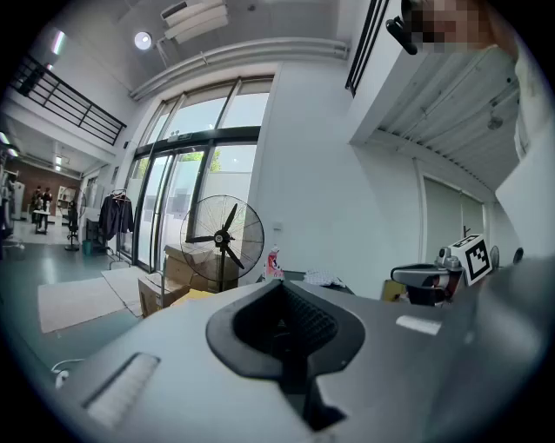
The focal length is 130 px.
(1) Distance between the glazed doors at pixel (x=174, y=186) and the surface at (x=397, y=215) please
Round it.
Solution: 3.2 metres
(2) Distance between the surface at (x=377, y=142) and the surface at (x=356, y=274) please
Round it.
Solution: 1.6 metres
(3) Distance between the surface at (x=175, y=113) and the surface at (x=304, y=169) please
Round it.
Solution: 3.2 metres
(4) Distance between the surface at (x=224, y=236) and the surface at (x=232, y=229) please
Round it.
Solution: 0.1 metres
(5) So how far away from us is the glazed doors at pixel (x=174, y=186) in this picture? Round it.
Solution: 1.8 metres
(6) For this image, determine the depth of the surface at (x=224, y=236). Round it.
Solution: 1.1 metres
